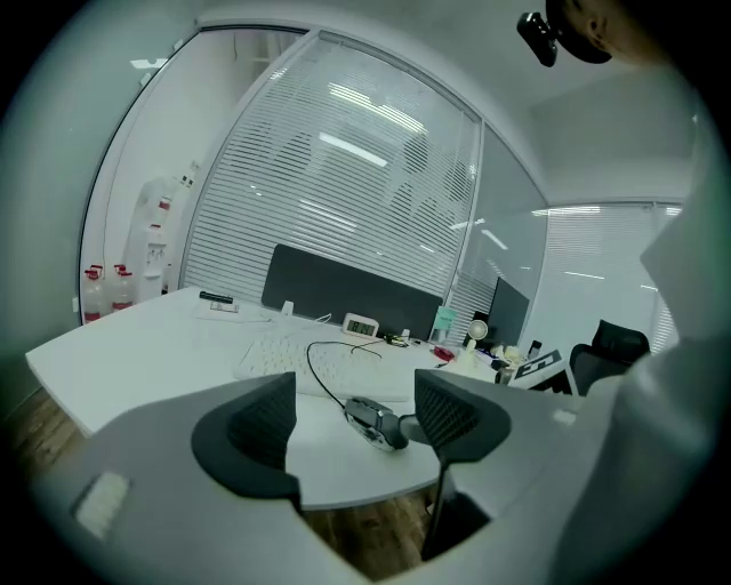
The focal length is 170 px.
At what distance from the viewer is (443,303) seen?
89.2 cm

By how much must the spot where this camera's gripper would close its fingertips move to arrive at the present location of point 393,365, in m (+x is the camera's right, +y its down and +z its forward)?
(0.085, 0.181, 0.403)

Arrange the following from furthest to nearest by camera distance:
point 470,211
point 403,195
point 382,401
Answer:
point 470,211 > point 403,195 > point 382,401

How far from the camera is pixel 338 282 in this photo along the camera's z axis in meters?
0.654

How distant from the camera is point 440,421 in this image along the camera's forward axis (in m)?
0.065

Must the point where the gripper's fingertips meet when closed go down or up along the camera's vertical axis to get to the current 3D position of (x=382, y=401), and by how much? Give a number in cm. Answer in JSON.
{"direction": "down", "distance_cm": 17.4}

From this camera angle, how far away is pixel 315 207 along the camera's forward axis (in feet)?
2.087

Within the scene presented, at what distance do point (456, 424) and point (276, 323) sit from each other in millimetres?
564

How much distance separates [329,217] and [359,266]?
0.238 meters

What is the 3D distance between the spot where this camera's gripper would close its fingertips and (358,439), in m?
0.201

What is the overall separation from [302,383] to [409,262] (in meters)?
0.696

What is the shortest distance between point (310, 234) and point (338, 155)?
1.226 ft

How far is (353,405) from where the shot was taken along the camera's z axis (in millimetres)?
260

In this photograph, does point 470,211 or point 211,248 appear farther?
point 470,211

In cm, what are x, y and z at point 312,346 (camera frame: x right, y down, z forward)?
(-12.2, 13.3, 38.9)

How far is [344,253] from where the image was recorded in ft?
2.305

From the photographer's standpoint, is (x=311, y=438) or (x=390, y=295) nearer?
(x=311, y=438)

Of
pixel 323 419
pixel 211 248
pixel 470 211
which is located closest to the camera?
pixel 323 419

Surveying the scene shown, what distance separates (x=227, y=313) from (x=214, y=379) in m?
0.299

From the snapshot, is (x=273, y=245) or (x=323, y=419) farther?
(x=273, y=245)

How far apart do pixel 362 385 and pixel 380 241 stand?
0.595 meters

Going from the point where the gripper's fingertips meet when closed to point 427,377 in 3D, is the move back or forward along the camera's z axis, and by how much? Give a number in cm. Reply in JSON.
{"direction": "back", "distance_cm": 3.0}

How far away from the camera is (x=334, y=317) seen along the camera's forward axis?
2.204 feet

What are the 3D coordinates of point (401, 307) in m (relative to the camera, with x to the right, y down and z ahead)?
(0.170, 0.078, 0.764)

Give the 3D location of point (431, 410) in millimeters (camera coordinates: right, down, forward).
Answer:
(34, 61, 73)

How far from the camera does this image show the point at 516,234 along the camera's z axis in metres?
1.075

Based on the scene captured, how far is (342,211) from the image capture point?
2.208 feet
